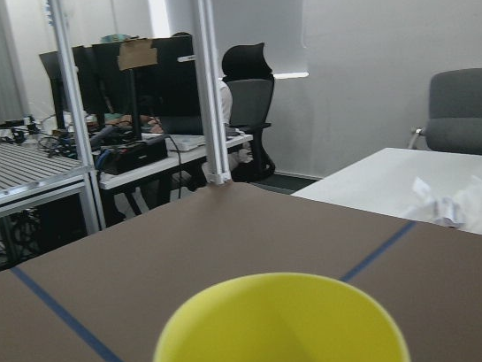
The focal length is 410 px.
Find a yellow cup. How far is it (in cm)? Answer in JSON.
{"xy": [267, 322], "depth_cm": 15.2}
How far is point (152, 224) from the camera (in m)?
0.69
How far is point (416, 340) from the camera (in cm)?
35.8
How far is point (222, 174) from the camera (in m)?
0.85
